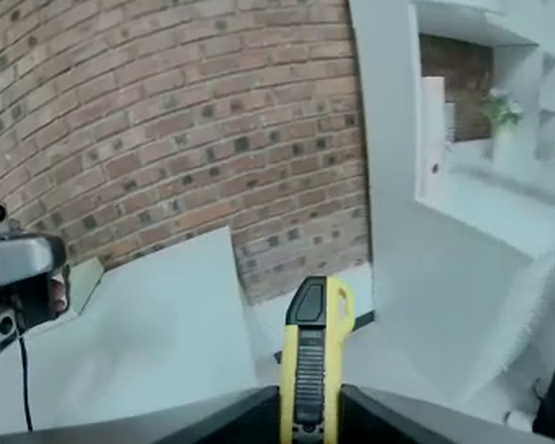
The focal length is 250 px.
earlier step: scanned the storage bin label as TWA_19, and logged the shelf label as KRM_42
Give the depth of the point at (451, 332) relative to the camera. Use centimeters.
Around 59.0 cm.

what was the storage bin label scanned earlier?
TWA_19

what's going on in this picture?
a gripper's wide-angle camera shows a yellow and black utility knife held upright in front of a brick wall, with white surfaces and a white shelf unit around it.

Which has more distance from the camera: the point at (199, 265) or the point at (250, 129)?
Farther: the point at (250, 129)

What's the distance from my viewpoint to the utility knife at (309, 426)? Use centimeters.
Depth: 8.5 cm.

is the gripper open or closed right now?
it's closed around the utility knife.

State how much farther from the camera the point at (248, 232) is than the point at (417, 118). Use centimeters.
The point at (248, 232) is 33.4 cm farther back.

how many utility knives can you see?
just one

